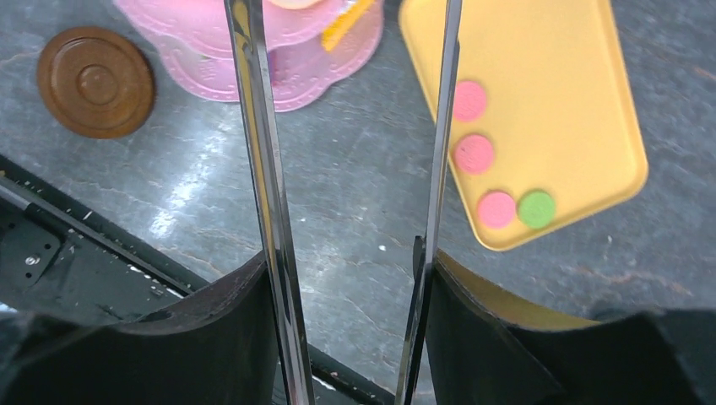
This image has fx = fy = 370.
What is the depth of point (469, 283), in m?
0.097
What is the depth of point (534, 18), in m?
0.394
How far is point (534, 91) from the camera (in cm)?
40.8
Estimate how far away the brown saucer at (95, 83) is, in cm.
35.7
